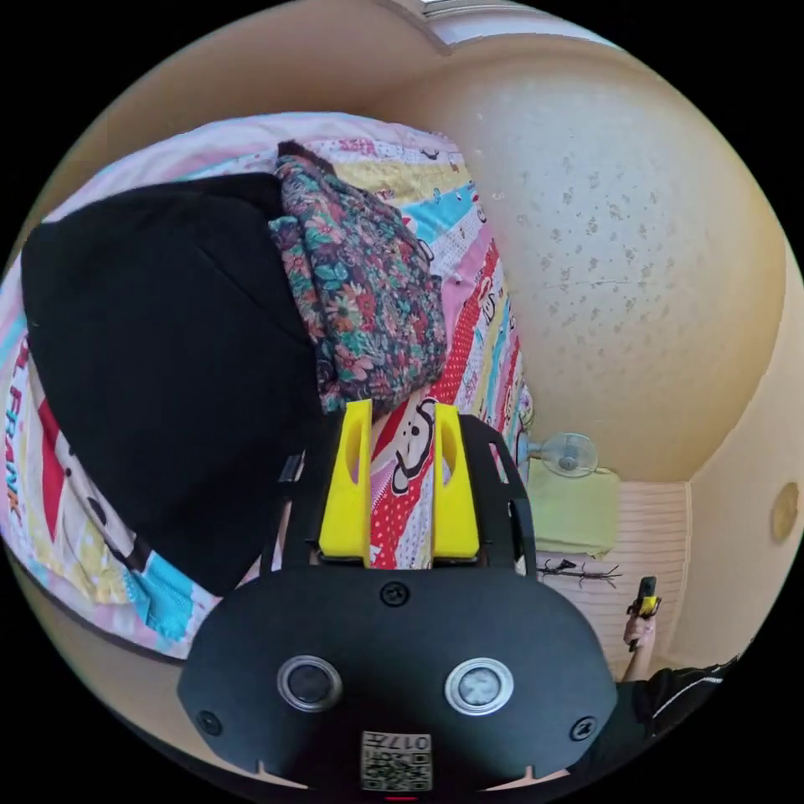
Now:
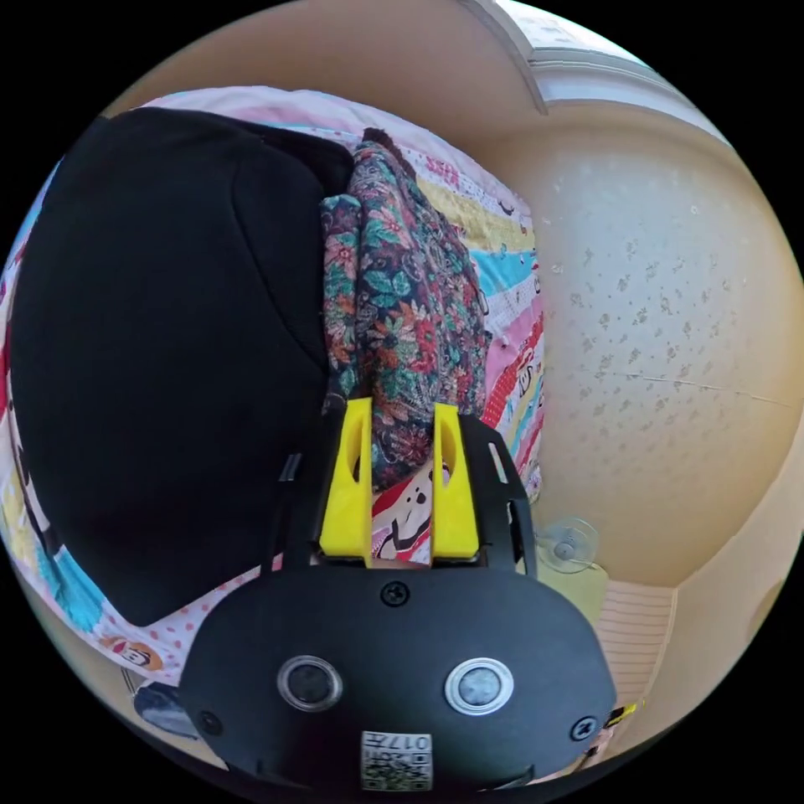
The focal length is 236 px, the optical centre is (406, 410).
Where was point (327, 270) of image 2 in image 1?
[289, 277]
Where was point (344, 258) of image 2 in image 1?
[299, 265]
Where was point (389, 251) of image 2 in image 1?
[326, 249]
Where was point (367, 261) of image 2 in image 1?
[313, 261]
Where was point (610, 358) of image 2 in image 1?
[569, 269]
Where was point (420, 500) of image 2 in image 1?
[414, 432]
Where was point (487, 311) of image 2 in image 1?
[432, 257]
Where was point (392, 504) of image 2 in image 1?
[391, 439]
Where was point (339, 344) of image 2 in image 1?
[314, 326]
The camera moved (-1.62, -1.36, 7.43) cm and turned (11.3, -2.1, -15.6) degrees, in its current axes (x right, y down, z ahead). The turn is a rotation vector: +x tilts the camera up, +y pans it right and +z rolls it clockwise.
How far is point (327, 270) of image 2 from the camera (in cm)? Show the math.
Same point in image 1: (289, 277)
Lens distortion: too large to triangulate
Depth by eye ≈ 14.6 cm
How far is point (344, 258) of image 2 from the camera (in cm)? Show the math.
Same point in image 1: (299, 265)
Lens distortion: too large to triangulate
Depth by eye ≈ 14.6 cm
